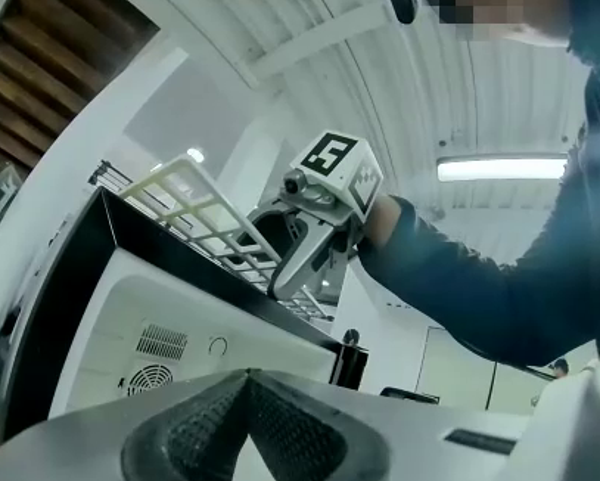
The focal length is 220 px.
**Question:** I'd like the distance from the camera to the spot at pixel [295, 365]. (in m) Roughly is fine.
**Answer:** 0.37 meters.

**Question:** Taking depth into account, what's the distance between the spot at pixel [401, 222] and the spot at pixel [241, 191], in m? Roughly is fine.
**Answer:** 1.14 meters.

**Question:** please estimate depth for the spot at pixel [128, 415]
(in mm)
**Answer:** 47 millimeters.

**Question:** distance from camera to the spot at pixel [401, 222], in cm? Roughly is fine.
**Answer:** 29 centimeters.

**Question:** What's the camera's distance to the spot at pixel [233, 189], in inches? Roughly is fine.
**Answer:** 49 inches.

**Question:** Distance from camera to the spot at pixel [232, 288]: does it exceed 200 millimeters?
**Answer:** No.

